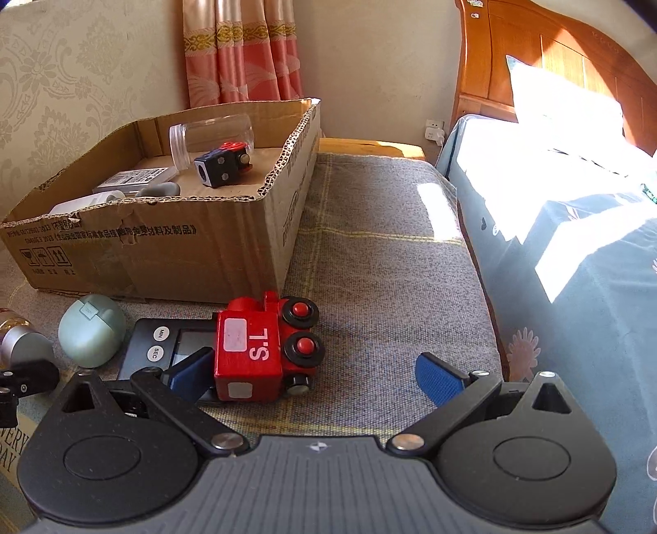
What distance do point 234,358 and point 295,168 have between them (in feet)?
0.432

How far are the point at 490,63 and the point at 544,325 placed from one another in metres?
1.007

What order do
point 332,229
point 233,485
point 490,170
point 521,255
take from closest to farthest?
point 233,485 → point 332,229 → point 521,255 → point 490,170

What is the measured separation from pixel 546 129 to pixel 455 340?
118.6cm

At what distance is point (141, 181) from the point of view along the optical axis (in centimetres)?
25.9

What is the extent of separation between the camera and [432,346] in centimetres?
16.7

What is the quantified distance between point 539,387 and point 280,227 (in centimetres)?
14.2

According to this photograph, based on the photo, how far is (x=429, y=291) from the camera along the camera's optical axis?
7.68 inches

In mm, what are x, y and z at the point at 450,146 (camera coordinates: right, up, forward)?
(534, 541, 1065)

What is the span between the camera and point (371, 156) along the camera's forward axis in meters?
0.345

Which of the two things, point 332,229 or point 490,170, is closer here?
point 332,229

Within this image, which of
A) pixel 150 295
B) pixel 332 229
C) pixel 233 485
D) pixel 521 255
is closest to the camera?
pixel 233 485

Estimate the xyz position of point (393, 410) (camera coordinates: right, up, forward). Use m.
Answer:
(0.038, -0.065, 0.140)

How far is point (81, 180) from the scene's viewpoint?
0.247 metres

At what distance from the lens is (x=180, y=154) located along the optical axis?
0.277 metres

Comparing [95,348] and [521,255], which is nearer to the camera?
[95,348]

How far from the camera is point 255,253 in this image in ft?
0.490

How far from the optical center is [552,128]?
2.633 ft

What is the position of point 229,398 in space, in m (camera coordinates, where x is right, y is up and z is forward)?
(-0.037, -0.049, 0.118)

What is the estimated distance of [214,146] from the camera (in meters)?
0.293

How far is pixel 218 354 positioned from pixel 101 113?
60.6 cm

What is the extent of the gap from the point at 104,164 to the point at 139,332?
0.828 ft

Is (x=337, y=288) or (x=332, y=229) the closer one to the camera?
(x=337, y=288)
